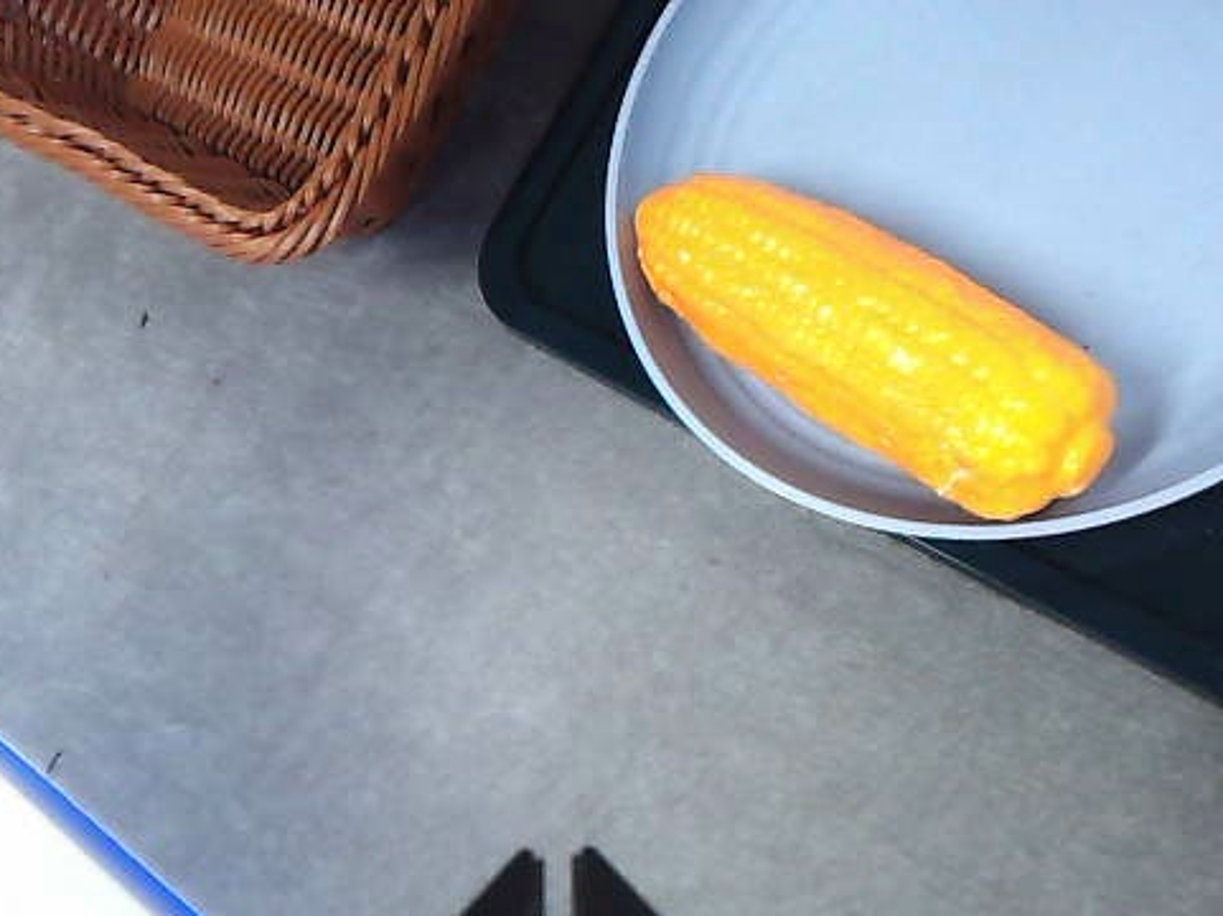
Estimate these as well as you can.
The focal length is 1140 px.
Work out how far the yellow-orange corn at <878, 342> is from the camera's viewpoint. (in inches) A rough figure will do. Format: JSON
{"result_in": 11}
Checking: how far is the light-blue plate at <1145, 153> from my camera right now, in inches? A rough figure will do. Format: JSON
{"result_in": 11}
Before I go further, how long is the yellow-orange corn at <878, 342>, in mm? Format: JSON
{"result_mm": 134}
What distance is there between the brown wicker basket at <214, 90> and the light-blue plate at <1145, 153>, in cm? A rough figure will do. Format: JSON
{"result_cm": 30}
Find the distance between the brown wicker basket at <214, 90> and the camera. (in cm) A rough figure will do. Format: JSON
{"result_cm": 41}
